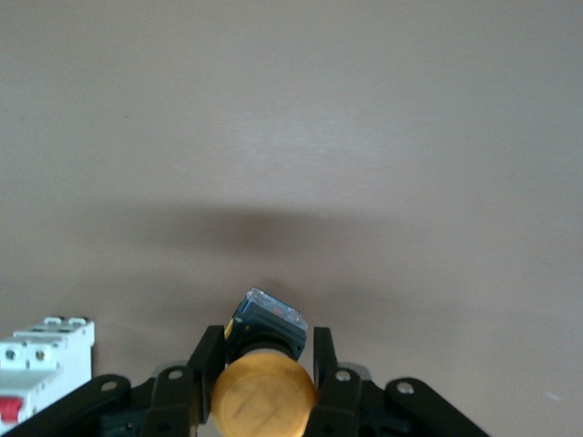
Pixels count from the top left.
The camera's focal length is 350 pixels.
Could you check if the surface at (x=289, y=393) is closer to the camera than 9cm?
No.
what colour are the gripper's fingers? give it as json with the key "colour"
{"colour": "black"}
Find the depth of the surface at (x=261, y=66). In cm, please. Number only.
24
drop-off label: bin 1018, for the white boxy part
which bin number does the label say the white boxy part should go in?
the label says it goes in bin 1018.
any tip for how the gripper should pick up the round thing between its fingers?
grip it gently around its sides
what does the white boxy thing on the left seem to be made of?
it looks like it's made of hard plastic.
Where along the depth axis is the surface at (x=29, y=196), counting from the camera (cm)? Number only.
24
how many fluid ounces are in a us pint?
there are 16 us fluid ounces in a us pint.
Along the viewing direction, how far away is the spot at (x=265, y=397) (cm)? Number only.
13
